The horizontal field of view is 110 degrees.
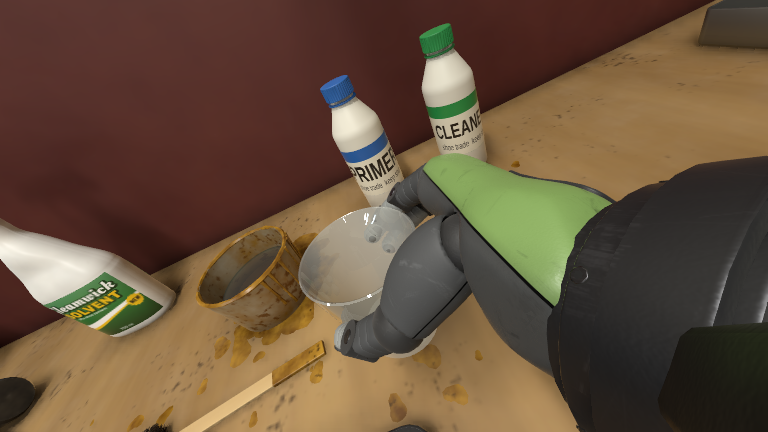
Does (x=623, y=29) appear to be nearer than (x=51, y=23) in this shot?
No

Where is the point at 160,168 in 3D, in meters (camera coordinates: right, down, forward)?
(-0.345, -0.073, 0.420)

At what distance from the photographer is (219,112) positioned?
0.394 m

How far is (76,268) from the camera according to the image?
33.4 cm

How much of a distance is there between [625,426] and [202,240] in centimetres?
59.8

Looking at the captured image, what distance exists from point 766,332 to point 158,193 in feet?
1.891

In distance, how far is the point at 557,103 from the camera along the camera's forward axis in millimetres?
413

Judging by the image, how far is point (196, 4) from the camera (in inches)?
12.81

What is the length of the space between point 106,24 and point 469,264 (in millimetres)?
487

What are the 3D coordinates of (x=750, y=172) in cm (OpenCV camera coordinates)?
(5.1, -0.6, 3.8)

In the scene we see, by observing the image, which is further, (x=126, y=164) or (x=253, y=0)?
(x=126, y=164)

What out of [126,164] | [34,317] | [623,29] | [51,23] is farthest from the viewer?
[34,317]

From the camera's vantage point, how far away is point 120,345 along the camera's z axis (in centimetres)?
39.2

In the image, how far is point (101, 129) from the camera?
37.5cm

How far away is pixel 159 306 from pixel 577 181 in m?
0.569

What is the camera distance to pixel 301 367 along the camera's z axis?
252 millimetres

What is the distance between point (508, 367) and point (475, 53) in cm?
43.2

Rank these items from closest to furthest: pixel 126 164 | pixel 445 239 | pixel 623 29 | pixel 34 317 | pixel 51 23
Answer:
pixel 445 239, pixel 51 23, pixel 126 164, pixel 623 29, pixel 34 317

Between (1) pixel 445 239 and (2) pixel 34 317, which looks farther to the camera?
(2) pixel 34 317

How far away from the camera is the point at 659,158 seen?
27.2cm

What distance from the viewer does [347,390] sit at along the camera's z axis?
0.225m

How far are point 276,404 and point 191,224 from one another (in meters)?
0.379

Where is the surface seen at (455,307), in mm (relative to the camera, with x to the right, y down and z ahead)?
(25, 32, 95)
